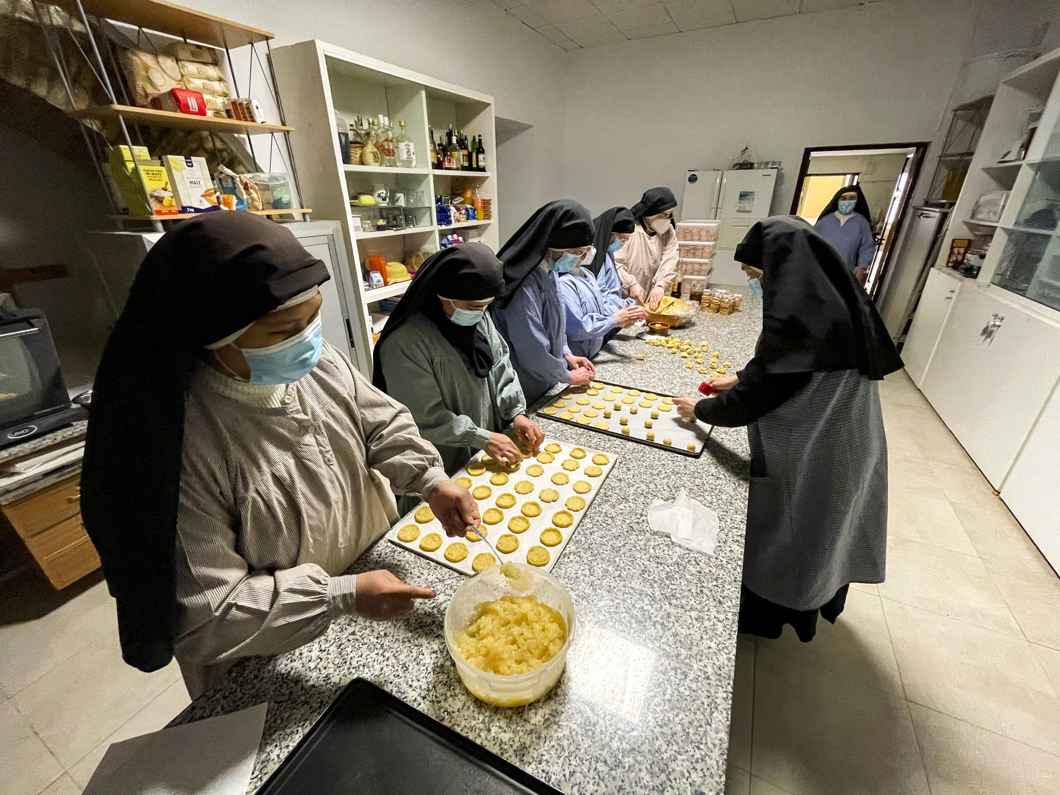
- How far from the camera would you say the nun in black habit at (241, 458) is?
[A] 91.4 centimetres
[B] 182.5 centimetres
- [A] 91.4 centimetres
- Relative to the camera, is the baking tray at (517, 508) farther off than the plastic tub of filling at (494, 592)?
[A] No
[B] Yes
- [B] Yes
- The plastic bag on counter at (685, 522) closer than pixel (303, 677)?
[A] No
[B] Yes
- [A] No
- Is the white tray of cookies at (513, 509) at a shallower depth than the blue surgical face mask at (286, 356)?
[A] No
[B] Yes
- [A] No
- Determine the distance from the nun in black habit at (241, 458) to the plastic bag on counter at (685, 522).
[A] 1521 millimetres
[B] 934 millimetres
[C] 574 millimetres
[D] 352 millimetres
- [B] 934 millimetres
